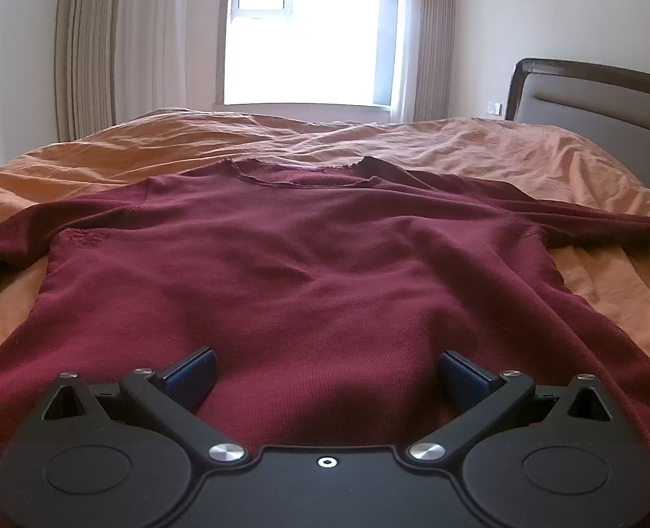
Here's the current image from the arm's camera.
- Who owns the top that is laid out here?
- Can't tell from the photo.
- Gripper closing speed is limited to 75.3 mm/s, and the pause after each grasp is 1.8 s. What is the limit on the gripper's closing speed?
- The gripper's closing speed is limited to 75.3 mm/s.
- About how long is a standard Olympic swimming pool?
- A standard Olympic swimming pool is 50 metres long.
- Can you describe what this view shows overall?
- A dark red long-sleeved top is spread out on a bed with rumpled orange bedding. Behind the bed is a bright window with curtains on both sides, and part of a headboard shows on the right. A dark gripper with two fingers reaches in from the bottom of the view.
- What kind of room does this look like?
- It looks like a bedroom.
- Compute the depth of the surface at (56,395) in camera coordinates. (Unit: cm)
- 6.8 cm
